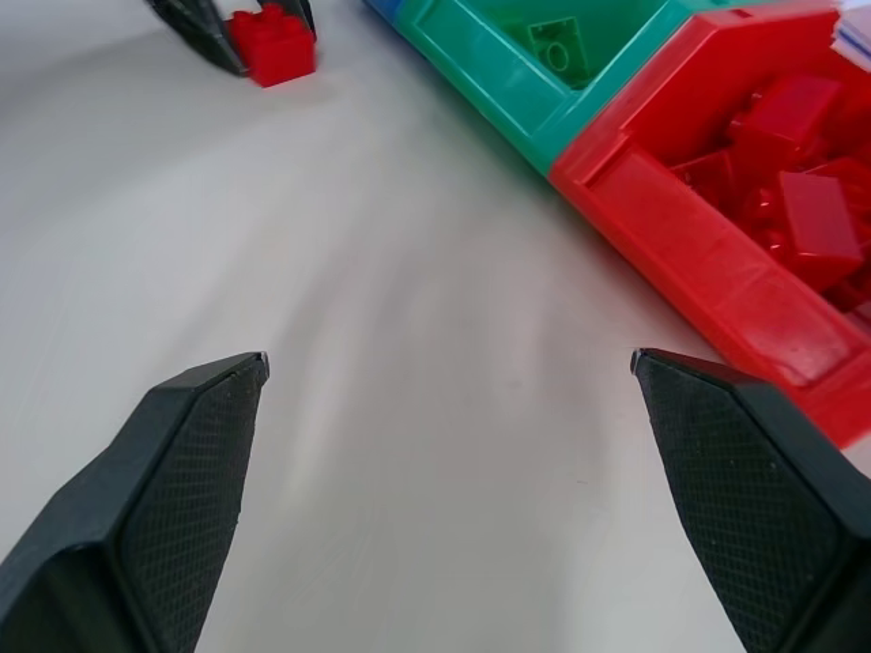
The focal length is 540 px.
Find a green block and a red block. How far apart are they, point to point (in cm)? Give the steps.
Green block: at (534, 71), depth: about 20.4 cm
Red block: at (274, 40), depth: about 24.3 cm
Gap in the image plane: about 11.5 cm
Depth gap = 24.3 - 20.4 = 3.9 cm
Total distance = sqrt(gap in the image plane^2 + depth gap^2) = sqrt(11.5^2 + 3.9^2) = 12.1 cm
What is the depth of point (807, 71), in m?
0.20
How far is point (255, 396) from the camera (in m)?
0.10
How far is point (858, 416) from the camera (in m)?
0.14
